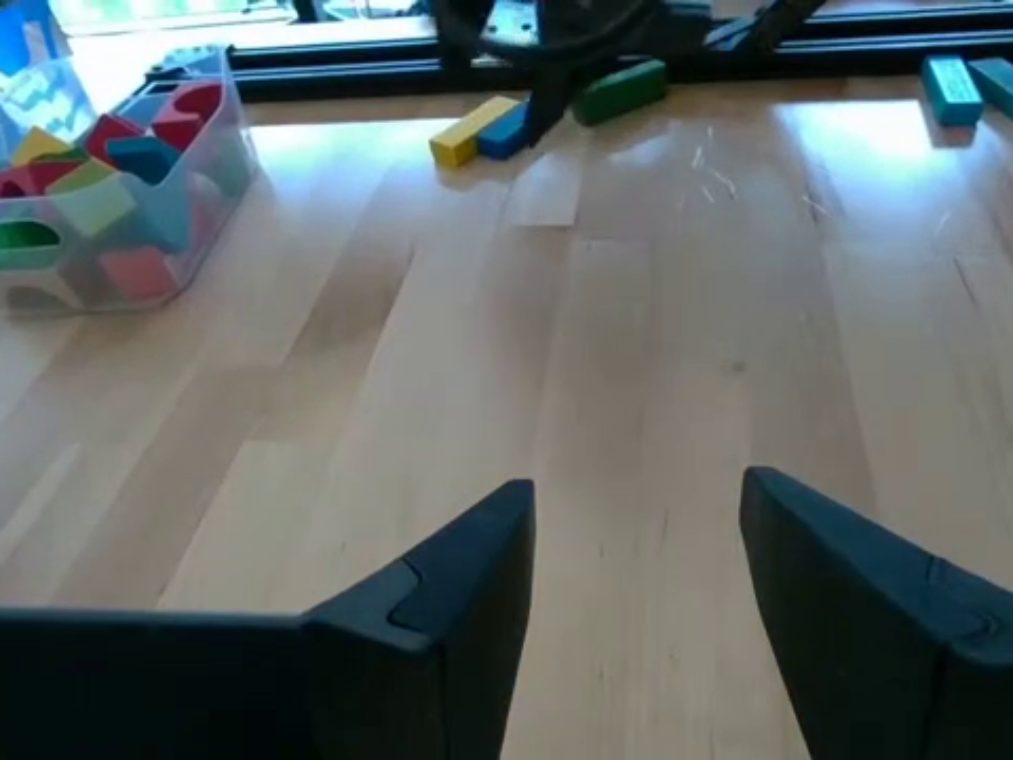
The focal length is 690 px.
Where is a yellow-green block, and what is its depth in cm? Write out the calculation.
Location: (93, 201)
Opposite edges: (72, 172), (111, 224)
Apparent span = sqrt((111 - 72)^2 + (224 - 172)^2) = 65 px
Real span ≈ 3.4 cm
Distance = focal length * real span / apparent span = 690 * 3.4 / 65 = 36.1 cm
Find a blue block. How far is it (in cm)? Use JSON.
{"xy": [952, 91], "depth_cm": 45.0}
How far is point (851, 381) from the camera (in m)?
0.313
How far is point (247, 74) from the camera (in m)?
0.588
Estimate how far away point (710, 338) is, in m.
0.340
